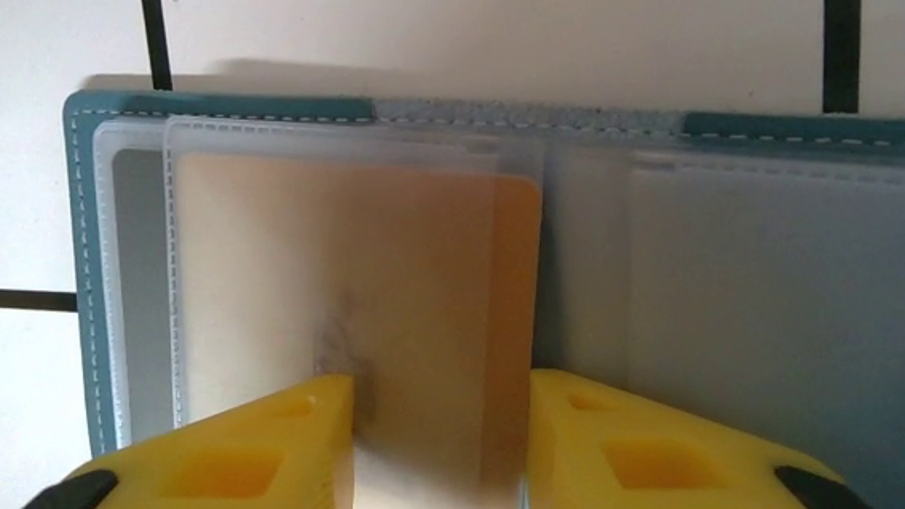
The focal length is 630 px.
### wrist cam says up or down from the gripper's centerline for the card holder located at (x=738, y=268)?
Up

### Depth of the card holder located at (x=738, y=268) from the viewer?
Approximately 0.077 meters

